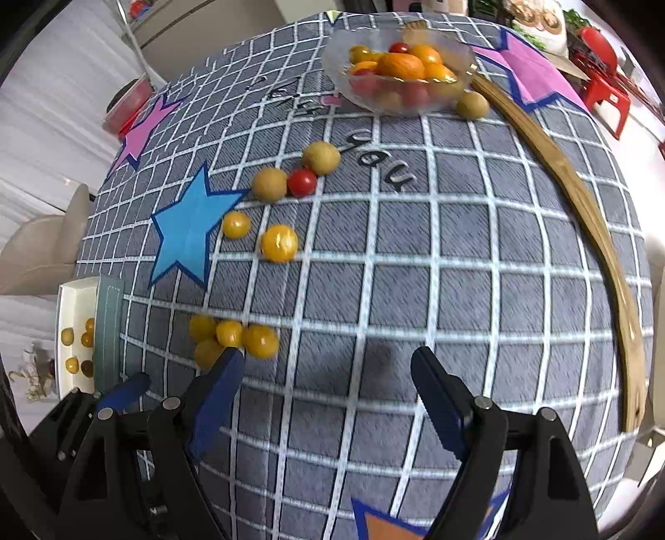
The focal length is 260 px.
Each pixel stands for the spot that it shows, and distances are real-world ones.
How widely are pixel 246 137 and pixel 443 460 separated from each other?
0.302 m

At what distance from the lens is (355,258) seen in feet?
0.505

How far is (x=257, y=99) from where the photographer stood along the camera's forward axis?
223mm

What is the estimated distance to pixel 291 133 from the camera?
0.193m

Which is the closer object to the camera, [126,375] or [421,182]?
[421,182]

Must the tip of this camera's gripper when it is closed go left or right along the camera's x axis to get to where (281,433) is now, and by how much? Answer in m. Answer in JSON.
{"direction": "left", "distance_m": 0.030}

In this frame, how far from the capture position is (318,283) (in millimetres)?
157

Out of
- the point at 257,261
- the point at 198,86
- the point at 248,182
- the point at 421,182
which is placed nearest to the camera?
the point at 421,182

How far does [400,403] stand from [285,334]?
0.081 m

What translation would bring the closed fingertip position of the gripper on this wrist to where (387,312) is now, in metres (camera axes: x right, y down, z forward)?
(0.034, -0.020, 0.013)

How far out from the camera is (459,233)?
140 mm

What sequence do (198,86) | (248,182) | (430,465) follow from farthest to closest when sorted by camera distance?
1. (198,86)
2. (248,182)
3. (430,465)

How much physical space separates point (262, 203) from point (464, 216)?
14.4cm

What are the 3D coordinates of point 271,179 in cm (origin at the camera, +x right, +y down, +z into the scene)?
(-3.7, -7.0, 16.0)

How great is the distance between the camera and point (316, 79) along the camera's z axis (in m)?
0.205

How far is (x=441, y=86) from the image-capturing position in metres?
0.119

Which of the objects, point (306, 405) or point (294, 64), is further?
point (294, 64)

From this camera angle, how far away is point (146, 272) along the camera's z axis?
21.2cm

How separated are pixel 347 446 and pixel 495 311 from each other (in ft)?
0.385

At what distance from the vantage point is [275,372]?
0.152 meters

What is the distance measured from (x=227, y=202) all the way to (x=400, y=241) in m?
0.142

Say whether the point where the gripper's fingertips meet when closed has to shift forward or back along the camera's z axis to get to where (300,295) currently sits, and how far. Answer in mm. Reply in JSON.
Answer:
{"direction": "forward", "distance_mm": 29}

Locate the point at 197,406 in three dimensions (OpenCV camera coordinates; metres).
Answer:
(-0.042, 0.041, 0.069)

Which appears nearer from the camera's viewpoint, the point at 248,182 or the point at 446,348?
the point at 446,348

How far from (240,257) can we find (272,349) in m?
0.074

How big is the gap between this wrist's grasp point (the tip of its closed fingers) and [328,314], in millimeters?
28

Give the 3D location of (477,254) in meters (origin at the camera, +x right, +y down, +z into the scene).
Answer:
(0.091, -0.017, 0.134)
